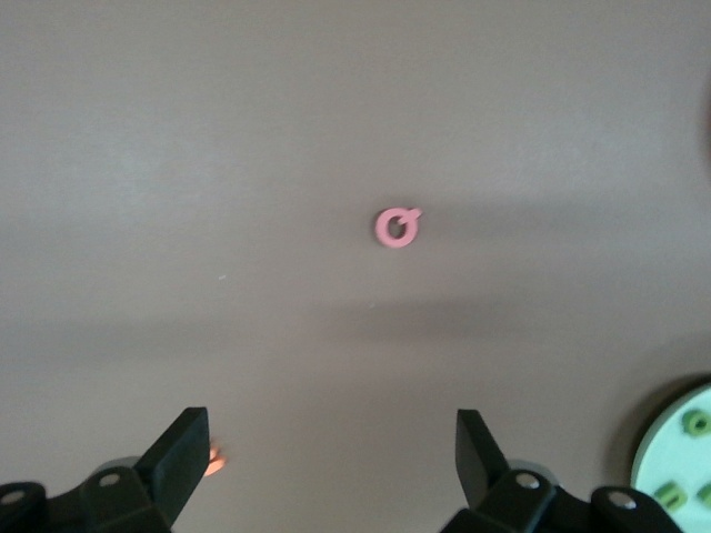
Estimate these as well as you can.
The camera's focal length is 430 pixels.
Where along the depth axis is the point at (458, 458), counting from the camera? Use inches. Around 5.7 inches
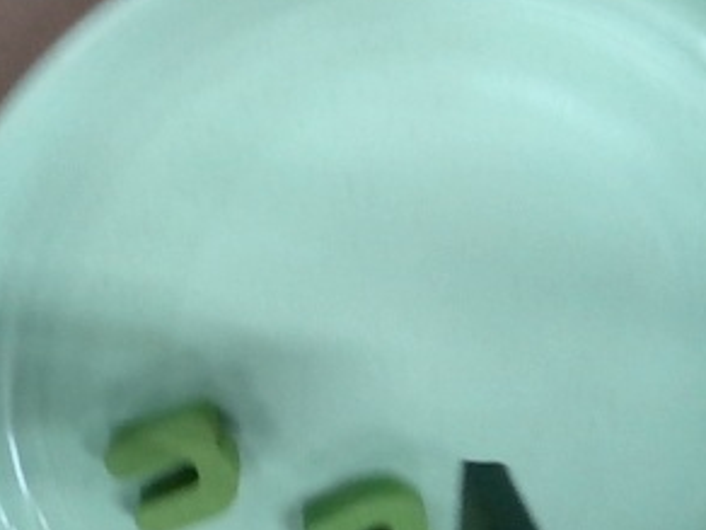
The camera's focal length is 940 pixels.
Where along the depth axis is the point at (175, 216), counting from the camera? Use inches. Around 7.1 inches
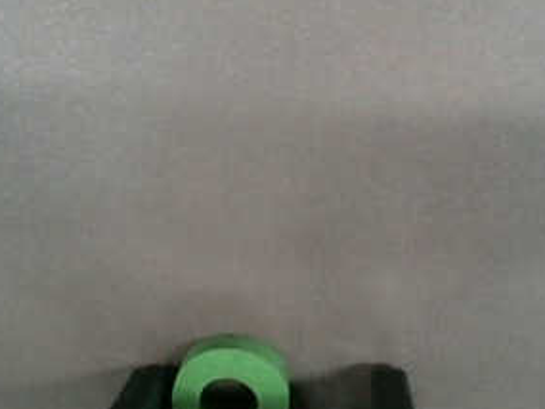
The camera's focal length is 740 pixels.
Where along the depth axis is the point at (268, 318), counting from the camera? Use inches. Around 6.2 inches
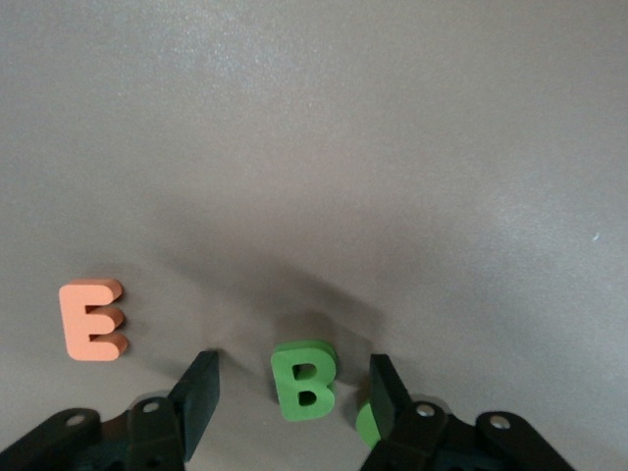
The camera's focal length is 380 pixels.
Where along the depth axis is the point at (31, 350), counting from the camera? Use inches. Around 6.1 inches
